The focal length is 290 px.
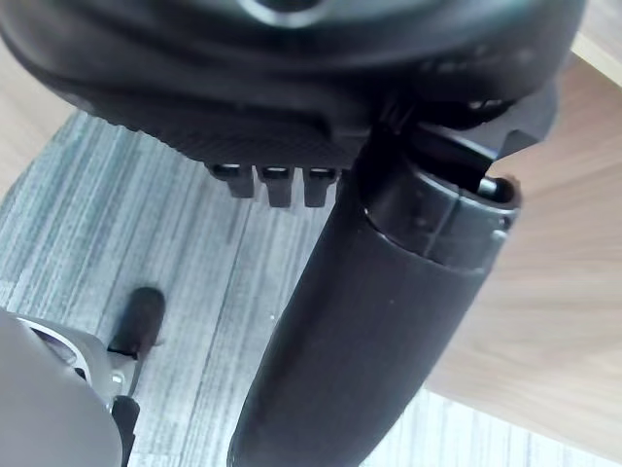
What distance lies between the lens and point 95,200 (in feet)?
1.753

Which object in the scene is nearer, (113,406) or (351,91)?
(351,91)

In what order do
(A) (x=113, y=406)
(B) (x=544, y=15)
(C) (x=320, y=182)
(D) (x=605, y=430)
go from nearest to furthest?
(B) (x=544, y=15)
(C) (x=320, y=182)
(A) (x=113, y=406)
(D) (x=605, y=430)

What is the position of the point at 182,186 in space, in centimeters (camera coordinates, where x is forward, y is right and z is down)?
(58.4, -27.9, -12.2)

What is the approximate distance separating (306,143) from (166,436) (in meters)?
0.633

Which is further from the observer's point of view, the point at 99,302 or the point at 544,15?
the point at 99,302

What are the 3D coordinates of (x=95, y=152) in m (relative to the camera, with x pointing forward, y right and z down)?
(0.547, -0.423, -0.177)

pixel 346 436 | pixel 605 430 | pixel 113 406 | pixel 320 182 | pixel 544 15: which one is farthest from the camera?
pixel 605 430

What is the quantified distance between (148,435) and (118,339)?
0.583ft

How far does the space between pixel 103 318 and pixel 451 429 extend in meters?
0.777

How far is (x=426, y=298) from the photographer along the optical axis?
0.051 m

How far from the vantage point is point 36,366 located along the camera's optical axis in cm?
13.7

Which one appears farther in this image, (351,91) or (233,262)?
(233,262)

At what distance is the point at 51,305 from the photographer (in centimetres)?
48.9

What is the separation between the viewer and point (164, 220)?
56.5 cm

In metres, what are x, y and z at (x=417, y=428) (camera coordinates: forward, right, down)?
(0.665, 0.218, 0.413)

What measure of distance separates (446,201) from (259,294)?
58.1 cm

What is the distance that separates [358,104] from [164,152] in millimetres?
645

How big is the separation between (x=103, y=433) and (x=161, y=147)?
55.7 centimetres

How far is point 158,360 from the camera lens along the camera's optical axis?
52.6cm

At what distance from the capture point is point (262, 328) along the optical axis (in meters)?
0.591

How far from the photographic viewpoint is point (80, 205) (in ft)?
1.725

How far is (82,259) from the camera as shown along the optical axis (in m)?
0.514
